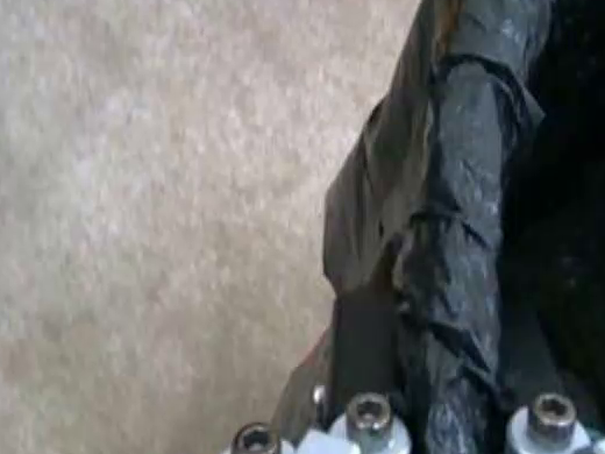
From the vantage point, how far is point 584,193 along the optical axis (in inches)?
7.70

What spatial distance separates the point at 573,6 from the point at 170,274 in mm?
321

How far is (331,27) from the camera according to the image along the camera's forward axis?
24.64 inches

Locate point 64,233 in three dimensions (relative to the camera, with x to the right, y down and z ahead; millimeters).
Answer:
(-151, 4, 387)

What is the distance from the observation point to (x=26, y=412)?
0.330m

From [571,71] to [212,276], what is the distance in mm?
307

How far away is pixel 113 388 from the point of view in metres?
0.356

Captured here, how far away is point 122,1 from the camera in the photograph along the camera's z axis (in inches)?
19.69

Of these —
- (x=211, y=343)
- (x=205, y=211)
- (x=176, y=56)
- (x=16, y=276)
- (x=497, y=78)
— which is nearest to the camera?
(x=497, y=78)

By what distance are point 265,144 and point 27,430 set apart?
255 millimetres

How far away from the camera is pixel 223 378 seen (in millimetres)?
390

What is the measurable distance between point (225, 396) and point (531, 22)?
0.308m

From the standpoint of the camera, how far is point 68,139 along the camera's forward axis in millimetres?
420

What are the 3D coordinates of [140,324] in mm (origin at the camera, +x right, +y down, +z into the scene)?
(-103, 48, 382)

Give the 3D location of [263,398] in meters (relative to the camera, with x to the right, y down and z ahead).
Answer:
(-0.026, 0.090, 0.396)

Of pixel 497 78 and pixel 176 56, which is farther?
pixel 176 56

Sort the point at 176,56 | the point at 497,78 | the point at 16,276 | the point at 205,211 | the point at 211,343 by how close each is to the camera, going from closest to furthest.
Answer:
the point at 497,78
the point at 16,276
the point at 211,343
the point at 205,211
the point at 176,56

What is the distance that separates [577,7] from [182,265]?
32.2 cm

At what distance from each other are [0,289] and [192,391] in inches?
4.70

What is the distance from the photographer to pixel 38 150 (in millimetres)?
406

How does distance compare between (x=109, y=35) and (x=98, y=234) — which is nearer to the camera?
(x=98, y=234)

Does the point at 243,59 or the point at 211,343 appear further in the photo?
the point at 243,59

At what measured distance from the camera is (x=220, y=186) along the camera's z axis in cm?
46.1
